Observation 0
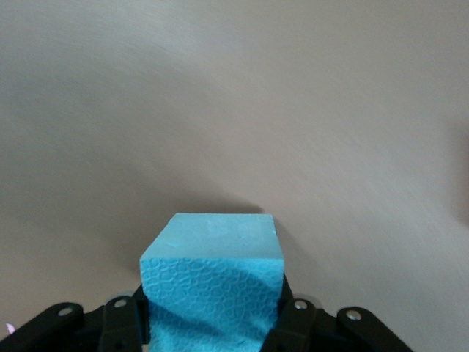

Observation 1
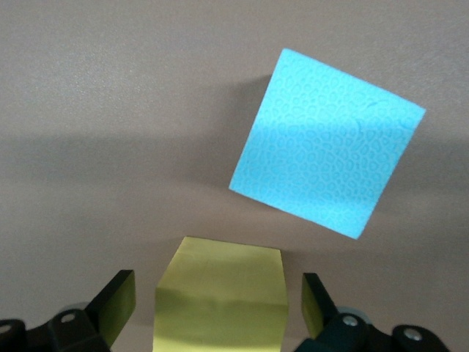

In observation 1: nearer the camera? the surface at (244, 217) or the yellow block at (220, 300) yellow block at (220, 300)
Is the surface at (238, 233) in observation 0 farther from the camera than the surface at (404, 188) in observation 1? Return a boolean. False
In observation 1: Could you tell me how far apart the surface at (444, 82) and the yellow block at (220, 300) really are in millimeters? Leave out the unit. 167
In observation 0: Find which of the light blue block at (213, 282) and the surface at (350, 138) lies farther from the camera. surface at (350, 138)
